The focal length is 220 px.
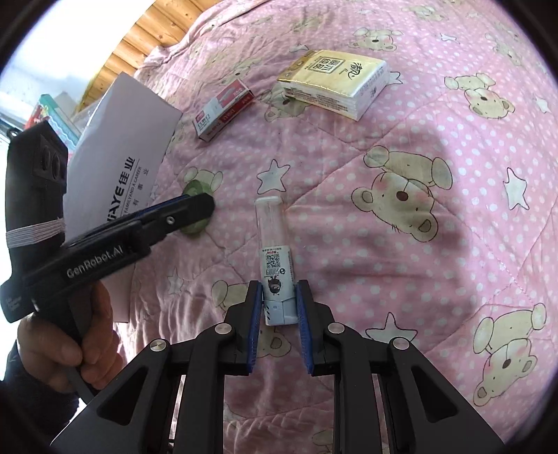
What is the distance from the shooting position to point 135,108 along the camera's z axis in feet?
0.648

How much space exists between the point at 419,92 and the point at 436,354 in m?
0.173

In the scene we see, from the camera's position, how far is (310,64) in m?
0.131

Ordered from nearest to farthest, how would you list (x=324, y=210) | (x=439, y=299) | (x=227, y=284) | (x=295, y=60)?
(x=439, y=299) < (x=324, y=210) < (x=227, y=284) < (x=295, y=60)

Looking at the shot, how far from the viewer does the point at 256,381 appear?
0.117 meters

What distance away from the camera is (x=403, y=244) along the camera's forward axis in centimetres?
10.0

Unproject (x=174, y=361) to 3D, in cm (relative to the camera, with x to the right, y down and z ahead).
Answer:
(-3.7, 4.8, 6.2)

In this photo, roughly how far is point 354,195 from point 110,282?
0.265m

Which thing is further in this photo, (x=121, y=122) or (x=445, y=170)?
(x=121, y=122)

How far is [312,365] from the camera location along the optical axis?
67 millimetres

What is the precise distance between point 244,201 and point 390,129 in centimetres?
11.6

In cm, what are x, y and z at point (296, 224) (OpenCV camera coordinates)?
(1.3, -0.5, 13.3)

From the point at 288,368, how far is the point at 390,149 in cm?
14.8

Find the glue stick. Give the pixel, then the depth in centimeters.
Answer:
(273, 265), 12.7 centimeters

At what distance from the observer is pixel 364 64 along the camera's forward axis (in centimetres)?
10.9

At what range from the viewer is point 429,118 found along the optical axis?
0.336 feet

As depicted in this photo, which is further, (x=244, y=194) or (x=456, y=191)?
(x=244, y=194)

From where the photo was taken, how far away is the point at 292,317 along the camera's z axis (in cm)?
11.4
